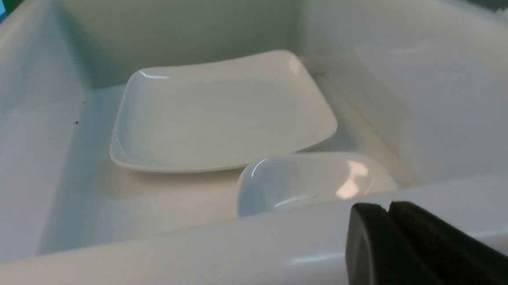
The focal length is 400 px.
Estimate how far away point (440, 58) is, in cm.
33.2
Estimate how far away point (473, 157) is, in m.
0.307
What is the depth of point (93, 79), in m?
0.592
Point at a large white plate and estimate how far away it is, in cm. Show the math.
Location: (216, 115)
Endpoints: (115, 129), (324, 99)
Size in pixels = √((324 − 115)² + (129 − 99)²) = 211 px
Actual size ≈ 24.6 cm
Distance from the camera = focal length × actual size / size in pixels = 400 × 24.6 / 211 = 46.6 cm
